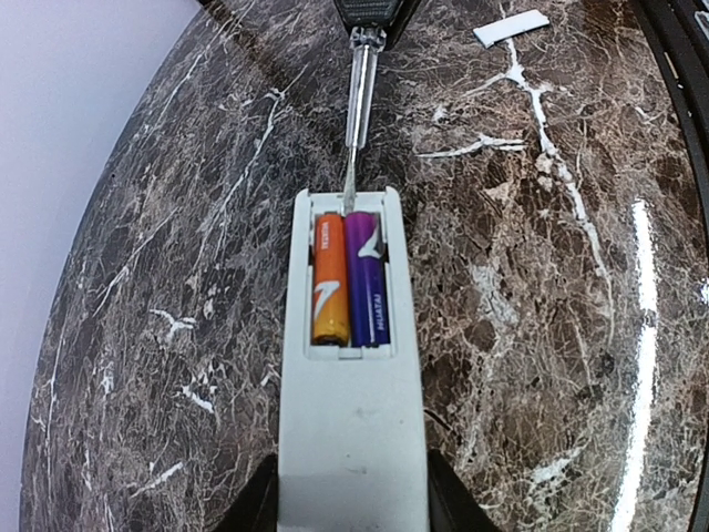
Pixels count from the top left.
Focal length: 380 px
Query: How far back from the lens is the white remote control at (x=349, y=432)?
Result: 8.4 centimeters
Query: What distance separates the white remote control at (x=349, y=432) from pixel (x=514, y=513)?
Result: 12.9 centimeters
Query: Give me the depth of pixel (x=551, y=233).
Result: 18.6 centimeters
